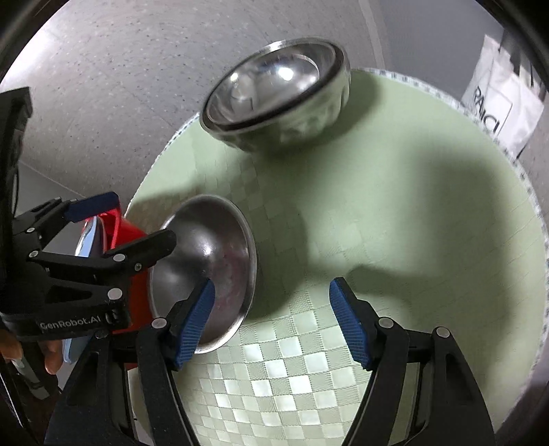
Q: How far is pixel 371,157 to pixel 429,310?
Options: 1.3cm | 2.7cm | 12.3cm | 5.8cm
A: 12.3cm
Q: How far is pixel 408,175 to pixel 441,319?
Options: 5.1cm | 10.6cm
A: 10.6cm
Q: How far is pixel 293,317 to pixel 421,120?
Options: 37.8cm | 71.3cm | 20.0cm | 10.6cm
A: 20.0cm
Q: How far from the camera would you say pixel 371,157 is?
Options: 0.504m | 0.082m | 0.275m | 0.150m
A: 0.150m
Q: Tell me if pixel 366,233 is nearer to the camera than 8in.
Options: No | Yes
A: Yes
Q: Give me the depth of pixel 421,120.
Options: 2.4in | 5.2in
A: 5.2in
